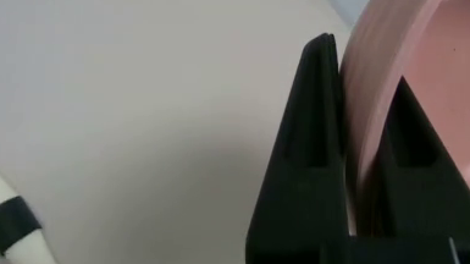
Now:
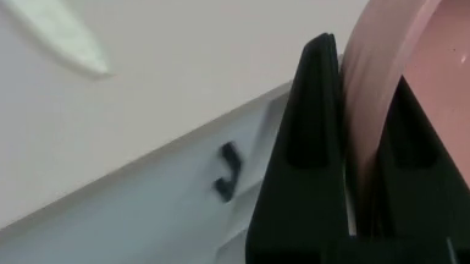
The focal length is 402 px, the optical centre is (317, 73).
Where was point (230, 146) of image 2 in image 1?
out of view
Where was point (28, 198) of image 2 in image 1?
out of view
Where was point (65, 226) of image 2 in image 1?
out of view
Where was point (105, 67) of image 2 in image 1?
out of view
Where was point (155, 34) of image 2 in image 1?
out of view
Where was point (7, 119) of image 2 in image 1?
out of view
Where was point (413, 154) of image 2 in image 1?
on the gripper
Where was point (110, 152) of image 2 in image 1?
out of view
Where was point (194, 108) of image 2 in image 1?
out of view
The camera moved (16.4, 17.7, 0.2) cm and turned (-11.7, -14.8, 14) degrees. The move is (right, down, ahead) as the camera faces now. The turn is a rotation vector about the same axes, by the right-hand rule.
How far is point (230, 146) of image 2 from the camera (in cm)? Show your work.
Match in image 1: out of view, so can't triangulate
Depth by eye ≈ 35.5 cm
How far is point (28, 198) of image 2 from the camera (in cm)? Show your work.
Match in image 1: out of view, so can't triangulate
Depth by eye ≈ 19.8 cm
